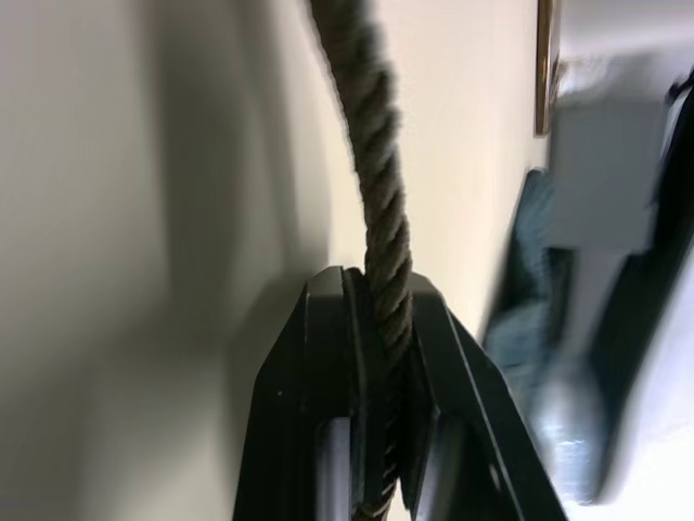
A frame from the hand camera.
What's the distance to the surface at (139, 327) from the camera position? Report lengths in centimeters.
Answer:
6.7cm.
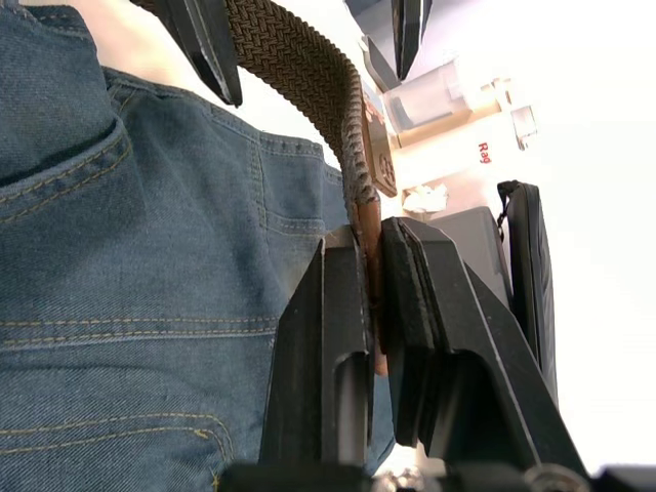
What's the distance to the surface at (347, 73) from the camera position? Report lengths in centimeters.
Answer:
12.3cm.
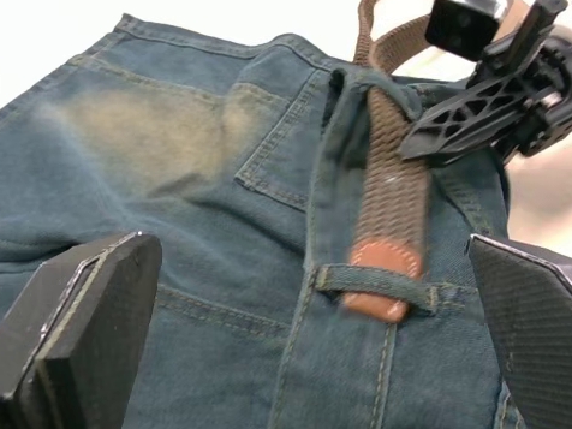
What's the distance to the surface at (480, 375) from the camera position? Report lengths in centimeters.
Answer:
21.2cm.
